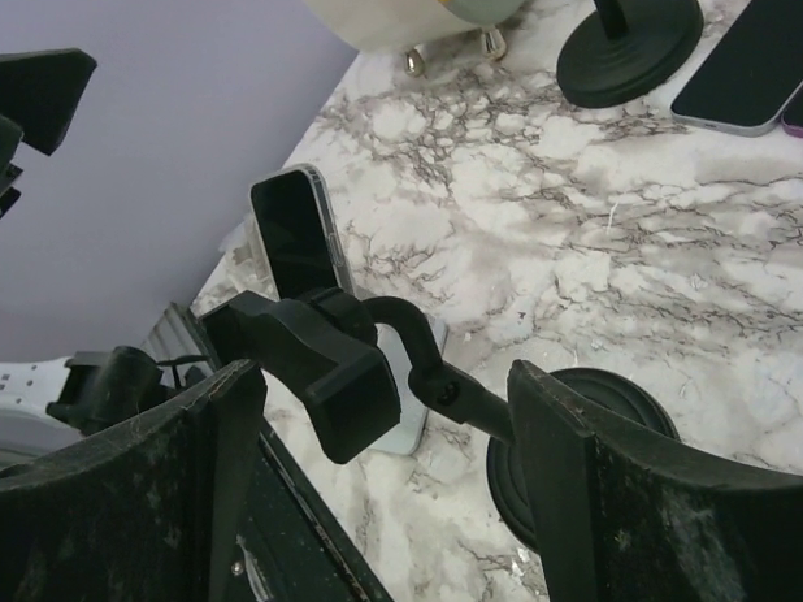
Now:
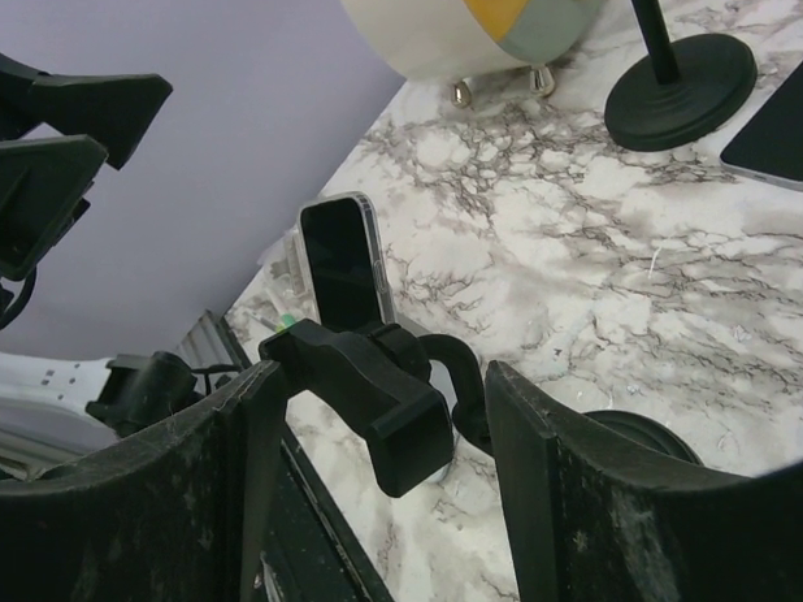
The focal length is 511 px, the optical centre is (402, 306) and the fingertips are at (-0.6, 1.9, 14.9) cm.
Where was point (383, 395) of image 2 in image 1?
[321, 359]
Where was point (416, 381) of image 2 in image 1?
[357, 343]
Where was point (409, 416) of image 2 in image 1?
[348, 378]
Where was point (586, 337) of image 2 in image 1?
[549, 298]
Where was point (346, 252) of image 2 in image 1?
[301, 228]
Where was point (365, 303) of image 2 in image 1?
[325, 281]
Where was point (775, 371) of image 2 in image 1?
[731, 316]
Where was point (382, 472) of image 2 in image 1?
[325, 438]
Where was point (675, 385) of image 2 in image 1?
[636, 338]
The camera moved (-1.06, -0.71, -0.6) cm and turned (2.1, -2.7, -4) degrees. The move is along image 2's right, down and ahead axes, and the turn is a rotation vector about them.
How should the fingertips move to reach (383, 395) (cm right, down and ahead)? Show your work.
Match in image 1: (321, 359)
Lens distortion: small
With the camera's turn undone = (321, 359) rotated by (-2.1, 2.7, 4) degrees = (341, 373)
Disparity in x = 341 - 383 = -42 px
Pixels from centre = 341 - 402 = -61 px
Depth = (focal length * move right - pixels from centre * move ahead) / disparity = (511 * (-1.06) - (-61) * (-0.6)) / (-42) = (-541.66 - 36.6) / (-42) = -578.26 / (-42) = 13.8 cm
Right of the camera = (x - centre x) * depth / focal length = (383 - 402) * 13.8 / 511 = -0.5 cm
Down from the camera = (y - centre y) * depth / focal length = (395 - 306) * 13.8 / 511 = 2.4 cm
From the fingertips = (right, down, depth) - fingertips = (-0.5, 2.4, 13.8) - (-0.6, 1.9, 14.9) = (0.1, 0.5, -1.1) cm
If I closed now, would that point be between the fingertips? yes
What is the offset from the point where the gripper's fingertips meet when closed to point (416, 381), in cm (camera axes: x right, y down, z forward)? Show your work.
Match in image 1: (357, 343)
Lens distortion: small
With the camera's turn undone = (357, 343) rotated by (-2.1, 2.7, 4) degrees = (378, 359)
Disparity in x = 378 - 416 = -38 px
Pixels from centre = 378 - 402 = -24 px
Depth = (focal length * move right - pixels from centre * move ahead) / disparity = (511 * (-1.06) - (-24) * (-0.6)) / (-38) = (-541.66 - 14.4) / (-38) = -556.06 / (-38) = 14.6 cm
Right of the camera = (x - centre x) * depth / focal length = (416 - 402) * 14.6 / 511 = 0.4 cm
Down from the camera = (y - centre y) * depth / focal length = (381 - 306) * 14.6 / 511 = 2.1 cm
From the fingertips = (right, down, depth) - fingertips = (0.4, 2.1, 14.6) - (-0.6, 1.9, 14.9) = (1.0, 0.2, -0.3) cm
If I closed now, would that point be between the fingertips? yes
